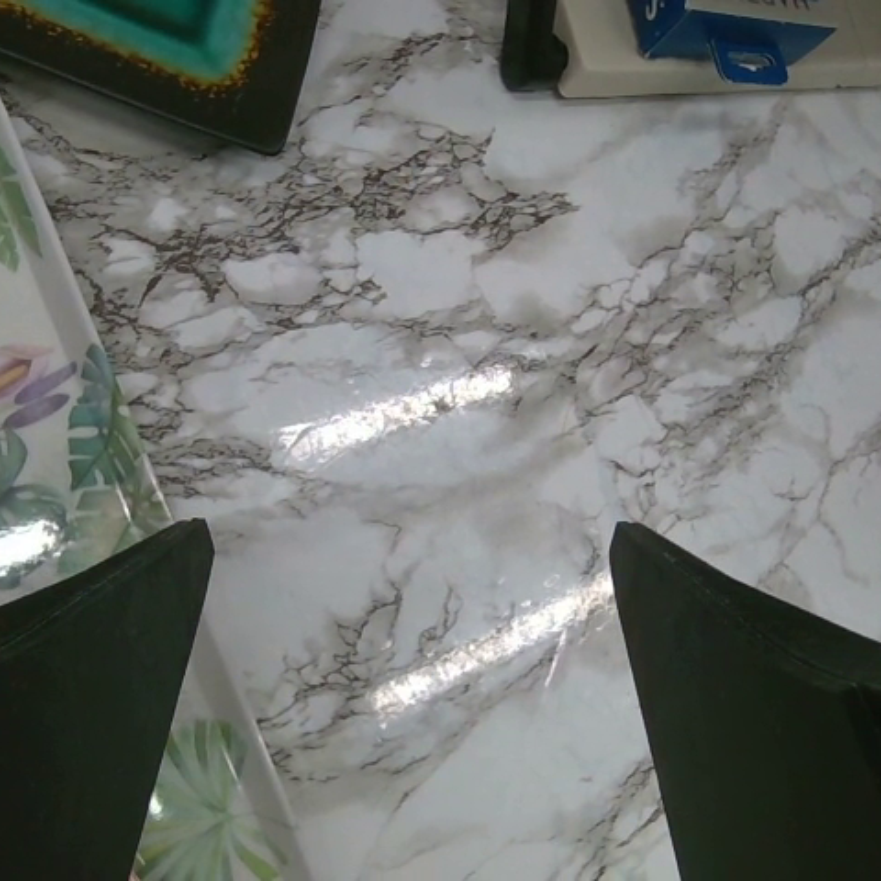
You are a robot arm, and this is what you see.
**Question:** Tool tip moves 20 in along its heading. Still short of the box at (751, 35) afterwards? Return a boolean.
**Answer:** False

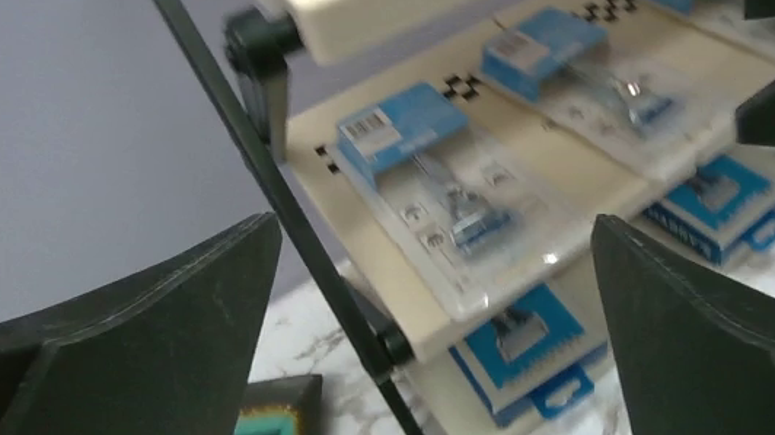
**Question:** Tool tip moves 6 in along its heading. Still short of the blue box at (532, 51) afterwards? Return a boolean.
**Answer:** True

